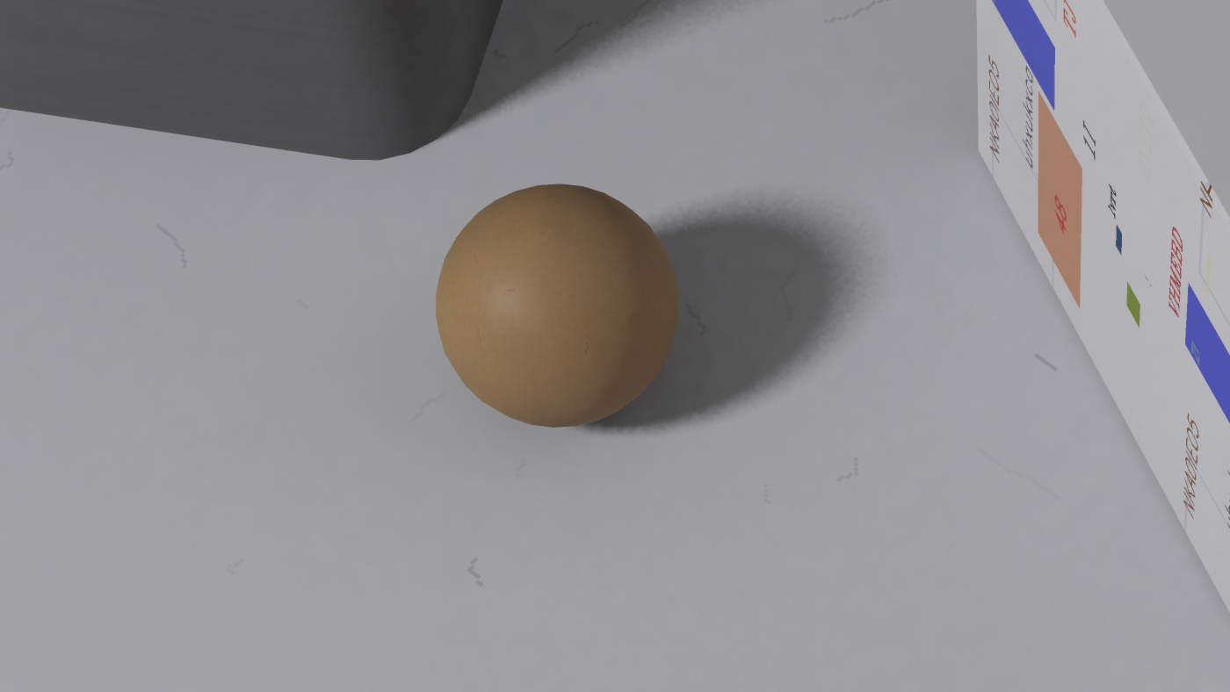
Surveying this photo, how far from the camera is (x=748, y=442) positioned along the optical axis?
0.75m

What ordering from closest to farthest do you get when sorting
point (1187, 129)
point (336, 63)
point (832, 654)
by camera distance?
point (1187, 129), point (832, 654), point (336, 63)

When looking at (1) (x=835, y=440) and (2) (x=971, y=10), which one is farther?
(2) (x=971, y=10)

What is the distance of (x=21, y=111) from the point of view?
81.1cm

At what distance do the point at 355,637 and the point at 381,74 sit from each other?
10.9cm

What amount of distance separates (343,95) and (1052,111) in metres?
0.14

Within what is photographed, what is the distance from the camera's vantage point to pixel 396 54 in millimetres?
775

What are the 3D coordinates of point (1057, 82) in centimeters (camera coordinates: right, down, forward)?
(7.5, -4.5, 71.8)

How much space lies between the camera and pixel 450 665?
73.1cm

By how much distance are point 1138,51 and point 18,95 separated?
0.782ft

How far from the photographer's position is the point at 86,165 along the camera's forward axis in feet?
2.63

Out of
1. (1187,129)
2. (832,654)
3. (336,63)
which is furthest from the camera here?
(336,63)

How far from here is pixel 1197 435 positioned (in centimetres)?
70.7

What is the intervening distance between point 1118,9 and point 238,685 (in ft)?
0.63

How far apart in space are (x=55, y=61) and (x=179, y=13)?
1.35 inches

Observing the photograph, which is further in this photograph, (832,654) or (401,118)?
(401,118)

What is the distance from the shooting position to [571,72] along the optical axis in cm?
80.6

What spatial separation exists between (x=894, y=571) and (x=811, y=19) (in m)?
0.13

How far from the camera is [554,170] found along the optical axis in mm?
793

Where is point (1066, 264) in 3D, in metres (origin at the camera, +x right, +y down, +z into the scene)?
(0.080, -0.014, 0.753)

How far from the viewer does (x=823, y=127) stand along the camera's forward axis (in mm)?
794

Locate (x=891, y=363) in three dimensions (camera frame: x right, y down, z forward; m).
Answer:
(0.050, 0.003, 0.761)
